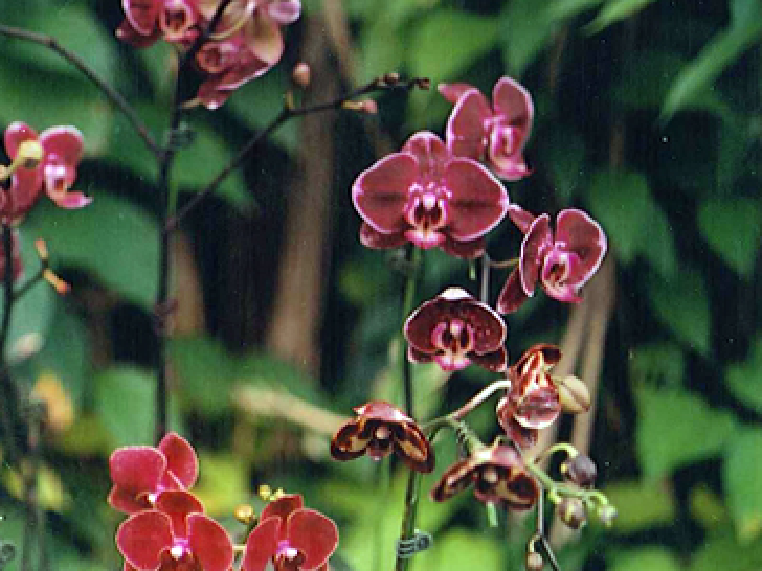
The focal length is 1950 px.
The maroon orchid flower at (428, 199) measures 64 millimeters across.
